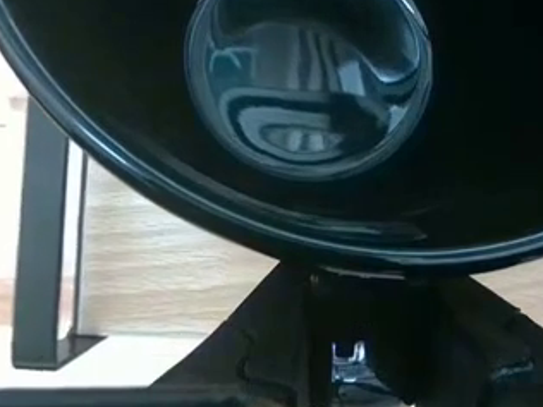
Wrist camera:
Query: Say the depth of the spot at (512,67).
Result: The spot at (512,67) sits about 5.0 inches away.
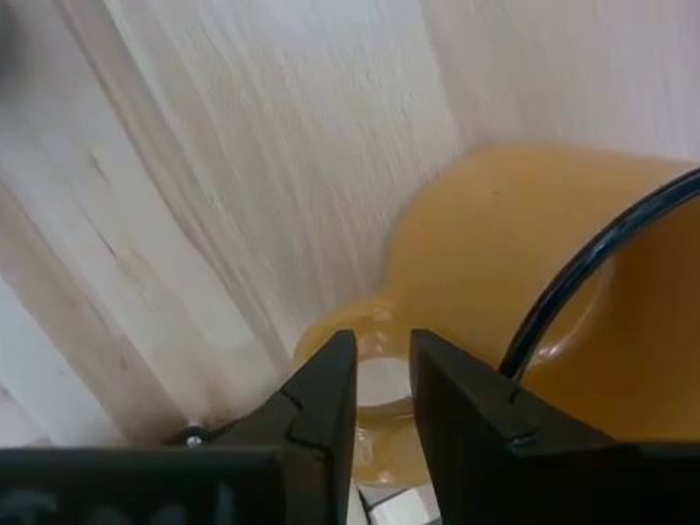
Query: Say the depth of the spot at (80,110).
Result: The spot at (80,110) sits about 10.6 inches away.
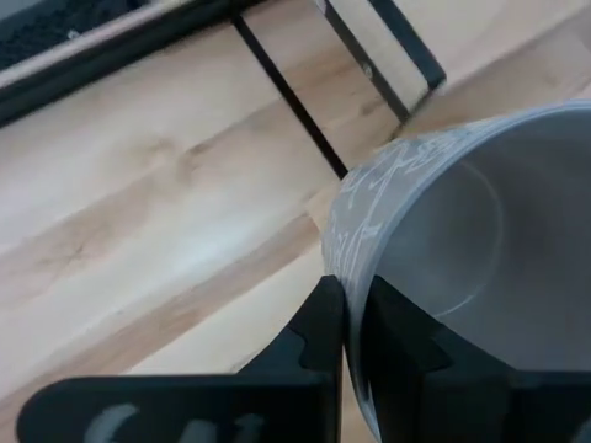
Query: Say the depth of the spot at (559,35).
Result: The spot at (559,35) sits about 16.8 inches away.
